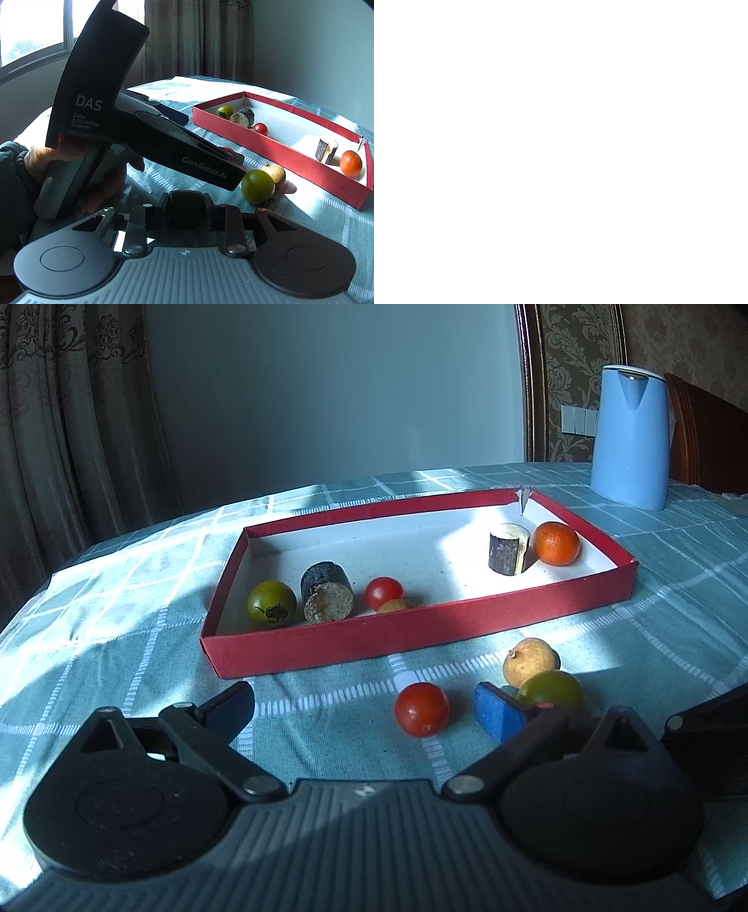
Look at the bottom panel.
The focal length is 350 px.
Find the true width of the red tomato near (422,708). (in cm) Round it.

around 3 centimetres

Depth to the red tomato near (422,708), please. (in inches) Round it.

around 6 inches

